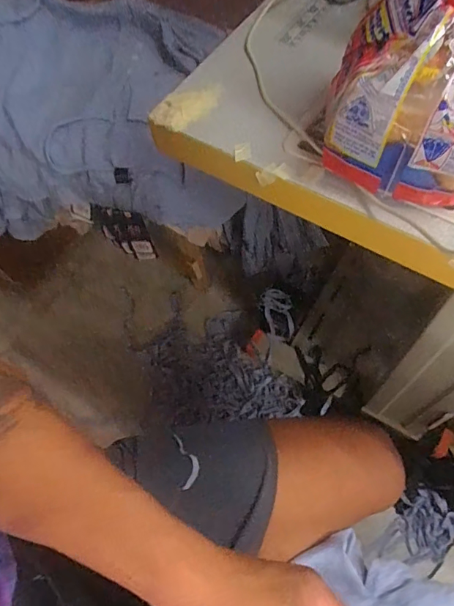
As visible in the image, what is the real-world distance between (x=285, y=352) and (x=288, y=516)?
56.5 cm

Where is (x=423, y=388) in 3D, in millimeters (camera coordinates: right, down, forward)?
(313, 135, 689)

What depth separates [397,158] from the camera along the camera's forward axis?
28.3cm

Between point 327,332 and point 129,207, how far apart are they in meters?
0.534

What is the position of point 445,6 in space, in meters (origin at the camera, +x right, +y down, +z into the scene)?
(0.127, -0.171, 0.248)

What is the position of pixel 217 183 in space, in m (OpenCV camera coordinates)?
(-0.013, -0.178, 0.666)

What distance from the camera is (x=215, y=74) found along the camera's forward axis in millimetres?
382

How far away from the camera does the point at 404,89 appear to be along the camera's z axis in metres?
0.251

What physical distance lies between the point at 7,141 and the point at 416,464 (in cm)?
90.2

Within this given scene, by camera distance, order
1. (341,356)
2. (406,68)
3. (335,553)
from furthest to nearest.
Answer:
(341,356)
(335,553)
(406,68)

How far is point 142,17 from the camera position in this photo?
24.63 inches

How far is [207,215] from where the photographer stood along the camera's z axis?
28.32 inches

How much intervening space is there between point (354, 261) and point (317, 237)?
0.175 m

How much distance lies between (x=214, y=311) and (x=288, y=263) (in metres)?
0.245

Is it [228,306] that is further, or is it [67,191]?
[228,306]

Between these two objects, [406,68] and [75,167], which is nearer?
[406,68]

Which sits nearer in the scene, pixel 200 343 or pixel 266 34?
pixel 266 34

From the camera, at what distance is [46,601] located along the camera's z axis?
323mm

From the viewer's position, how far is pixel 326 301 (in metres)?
1.020

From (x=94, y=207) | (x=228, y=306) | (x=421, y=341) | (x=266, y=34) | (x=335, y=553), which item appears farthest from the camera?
(x=228, y=306)

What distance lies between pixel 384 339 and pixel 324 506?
0.609 metres

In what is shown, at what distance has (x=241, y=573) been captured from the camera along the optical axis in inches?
10.65

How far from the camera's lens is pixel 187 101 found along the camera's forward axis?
36.7 centimetres
